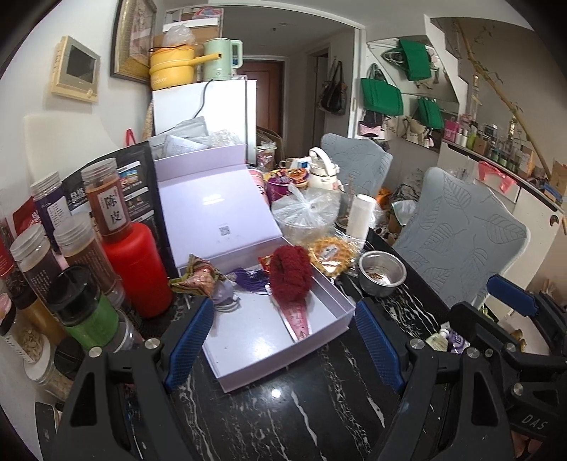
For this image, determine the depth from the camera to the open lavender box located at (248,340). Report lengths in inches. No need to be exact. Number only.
12

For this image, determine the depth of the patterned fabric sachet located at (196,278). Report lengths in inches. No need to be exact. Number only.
12

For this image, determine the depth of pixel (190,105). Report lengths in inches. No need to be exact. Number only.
32

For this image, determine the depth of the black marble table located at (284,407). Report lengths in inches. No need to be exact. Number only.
9

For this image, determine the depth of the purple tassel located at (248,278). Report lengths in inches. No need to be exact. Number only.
16

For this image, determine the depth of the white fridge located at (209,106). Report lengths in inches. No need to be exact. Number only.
33

